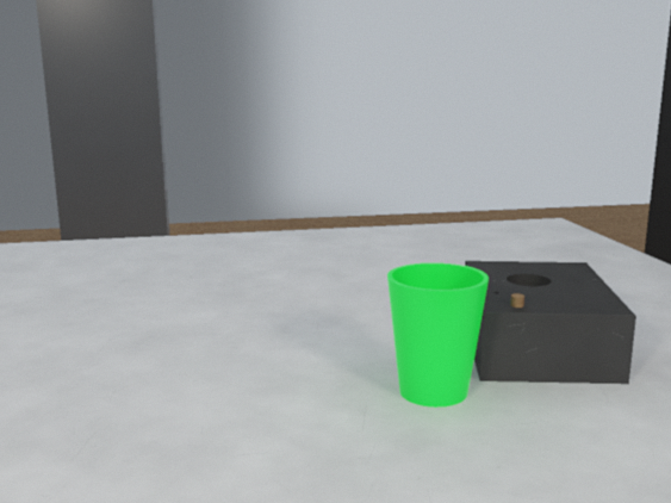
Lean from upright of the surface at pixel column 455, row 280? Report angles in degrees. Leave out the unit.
7

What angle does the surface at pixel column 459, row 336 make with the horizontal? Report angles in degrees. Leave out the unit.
83

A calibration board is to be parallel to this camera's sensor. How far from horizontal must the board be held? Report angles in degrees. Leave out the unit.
76

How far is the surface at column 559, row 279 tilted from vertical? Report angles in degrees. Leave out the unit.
90

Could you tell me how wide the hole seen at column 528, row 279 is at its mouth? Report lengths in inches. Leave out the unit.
1.4

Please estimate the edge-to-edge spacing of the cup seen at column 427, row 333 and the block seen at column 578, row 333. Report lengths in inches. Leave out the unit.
0.4

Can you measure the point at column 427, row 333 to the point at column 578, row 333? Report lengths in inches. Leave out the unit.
4.7

